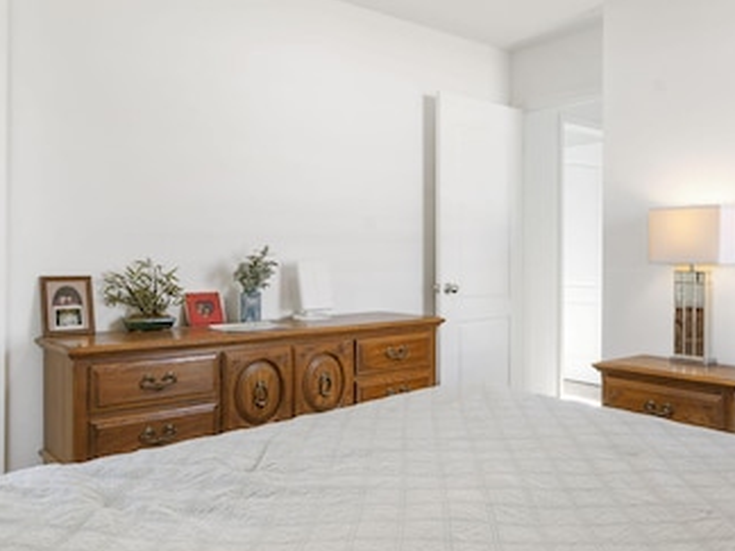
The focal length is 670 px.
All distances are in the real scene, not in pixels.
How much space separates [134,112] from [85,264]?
0.71m

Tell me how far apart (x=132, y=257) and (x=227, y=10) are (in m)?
1.30

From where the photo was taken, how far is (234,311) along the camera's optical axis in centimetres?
340

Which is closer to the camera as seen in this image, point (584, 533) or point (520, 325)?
point (584, 533)

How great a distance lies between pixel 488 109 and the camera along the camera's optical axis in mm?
4246

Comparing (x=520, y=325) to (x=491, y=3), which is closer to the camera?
(x=491, y=3)

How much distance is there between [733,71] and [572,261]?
3116 mm

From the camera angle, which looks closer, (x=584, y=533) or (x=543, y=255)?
(x=584, y=533)

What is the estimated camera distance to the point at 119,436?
2.59 m

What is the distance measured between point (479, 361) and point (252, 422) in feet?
5.96

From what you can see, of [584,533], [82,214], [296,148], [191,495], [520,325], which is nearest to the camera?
[584,533]

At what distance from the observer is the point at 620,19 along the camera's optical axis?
11.5ft

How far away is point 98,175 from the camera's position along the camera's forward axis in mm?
3029

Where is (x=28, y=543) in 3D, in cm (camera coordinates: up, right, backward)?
(-41, -51, -111)

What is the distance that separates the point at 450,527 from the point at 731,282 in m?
2.57

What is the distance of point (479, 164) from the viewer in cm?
421

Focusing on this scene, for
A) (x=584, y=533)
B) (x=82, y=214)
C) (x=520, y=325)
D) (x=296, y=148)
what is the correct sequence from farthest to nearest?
(x=520, y=325) > (x=296, y=148) > (x=82, y=214) > (x=584, y=533)

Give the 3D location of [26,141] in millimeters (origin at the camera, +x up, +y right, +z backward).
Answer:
(549, -1367, -2857)

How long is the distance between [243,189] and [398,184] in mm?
995

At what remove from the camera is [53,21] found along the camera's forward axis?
290cm

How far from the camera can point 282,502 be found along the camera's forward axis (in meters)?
1.31

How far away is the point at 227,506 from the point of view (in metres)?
1.30

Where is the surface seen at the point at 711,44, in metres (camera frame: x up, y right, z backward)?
(1.14, 1.70, -3.13)
